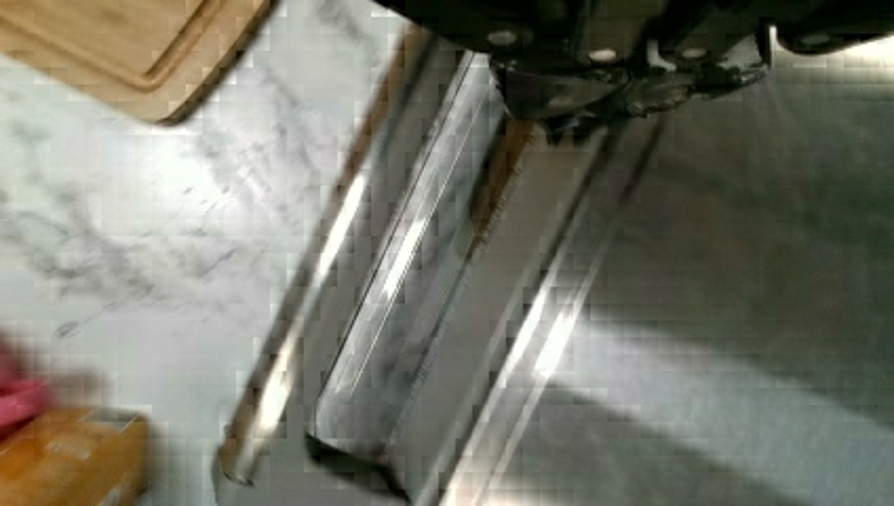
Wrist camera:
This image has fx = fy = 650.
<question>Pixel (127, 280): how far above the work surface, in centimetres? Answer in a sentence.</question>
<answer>Relative to the work surface, the height of pixel (127, 280) is 0.0 cm.</answer>
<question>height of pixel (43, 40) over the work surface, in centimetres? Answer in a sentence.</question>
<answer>Measured up from the work surface, pixel (43, 40) is at 1.9 cm.</answer>
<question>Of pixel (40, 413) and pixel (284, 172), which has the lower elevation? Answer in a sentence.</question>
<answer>Of pixel (40, 413) and pixel (284, 172), pixel (284, 172) is lower.</answer>
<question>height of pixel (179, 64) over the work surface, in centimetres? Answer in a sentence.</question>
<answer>Pixel (179, 64) is 2.0 cm above the work surface.</answer>
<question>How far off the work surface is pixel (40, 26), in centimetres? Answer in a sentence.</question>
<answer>Relative to the work surface, the height of pixel (40, 26) is 1.9 cm.</answer>
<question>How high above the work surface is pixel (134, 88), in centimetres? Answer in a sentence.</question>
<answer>Measured up from the work surface, pixel (134, 88) is at 2.0 cm.</answer>
